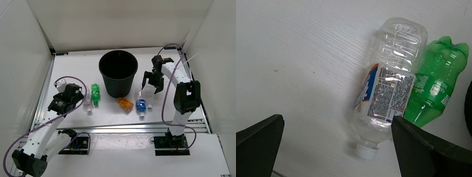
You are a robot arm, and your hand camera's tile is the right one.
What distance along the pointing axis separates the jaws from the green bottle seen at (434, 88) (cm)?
9.6
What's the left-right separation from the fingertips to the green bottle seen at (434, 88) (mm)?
right 128
